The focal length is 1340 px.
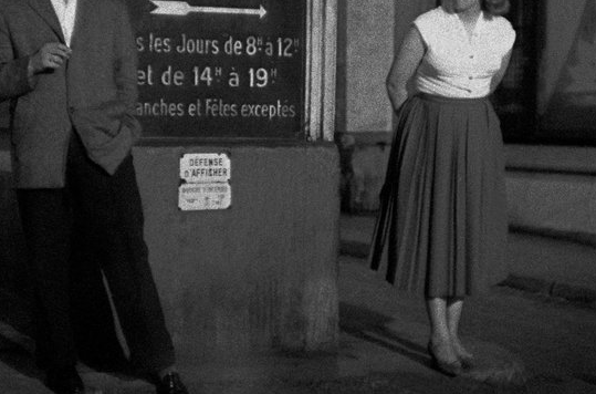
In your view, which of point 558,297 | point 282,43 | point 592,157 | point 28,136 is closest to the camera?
point 28,136

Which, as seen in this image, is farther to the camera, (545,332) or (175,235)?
(545,332)

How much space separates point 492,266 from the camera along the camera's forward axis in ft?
19.5

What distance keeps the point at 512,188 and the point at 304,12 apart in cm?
782

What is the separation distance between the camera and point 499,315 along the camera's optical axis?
8.88 m

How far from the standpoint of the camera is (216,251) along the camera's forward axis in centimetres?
607

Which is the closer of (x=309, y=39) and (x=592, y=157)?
(x=309, y=39)

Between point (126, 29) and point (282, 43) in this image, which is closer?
point (126, 29)

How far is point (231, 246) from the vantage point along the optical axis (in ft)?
20.0

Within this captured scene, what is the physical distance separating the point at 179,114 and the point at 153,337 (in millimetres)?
1360

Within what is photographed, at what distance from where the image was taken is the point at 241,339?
6.15m

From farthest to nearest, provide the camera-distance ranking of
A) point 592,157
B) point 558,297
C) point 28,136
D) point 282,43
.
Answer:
point 592,157 > point 558,297 > point 282,43 > point 28,136

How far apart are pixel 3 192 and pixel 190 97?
78.0 inches

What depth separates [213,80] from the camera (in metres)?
6.30

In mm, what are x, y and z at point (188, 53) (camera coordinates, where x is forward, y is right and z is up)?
(6240, -511, 668)

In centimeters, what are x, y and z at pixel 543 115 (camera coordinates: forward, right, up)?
(1396, 256, 85)

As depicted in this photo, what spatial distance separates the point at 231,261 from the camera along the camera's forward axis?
6.11 metres

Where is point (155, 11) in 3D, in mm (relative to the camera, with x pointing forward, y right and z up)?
(6134, -655, 850)

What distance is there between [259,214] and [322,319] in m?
0.58

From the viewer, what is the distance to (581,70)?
13.5m

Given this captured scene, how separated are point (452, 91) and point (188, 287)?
1.46 m

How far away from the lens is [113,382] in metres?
5.36

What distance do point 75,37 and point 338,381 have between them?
1.80m
